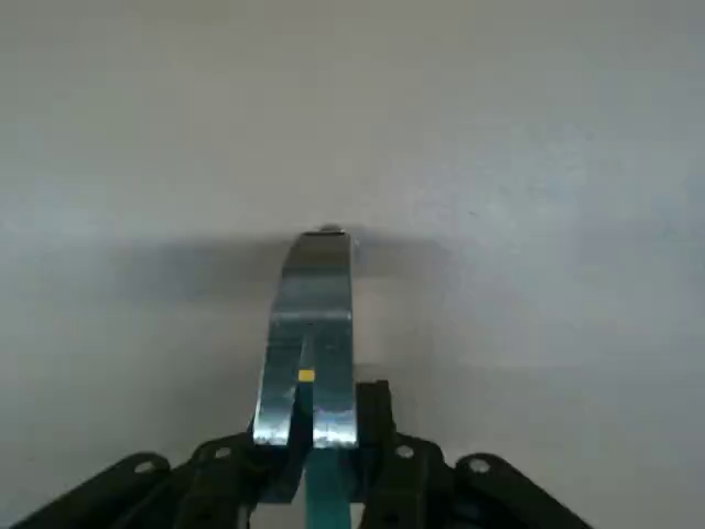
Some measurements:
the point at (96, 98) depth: 19.5 centimeters
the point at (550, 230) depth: 19.2 centimeters
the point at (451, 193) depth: 19.3 centimeters
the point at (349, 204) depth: 19.4 centimeters
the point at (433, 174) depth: 19.3 centimeters
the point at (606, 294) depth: 19.3 centimeters
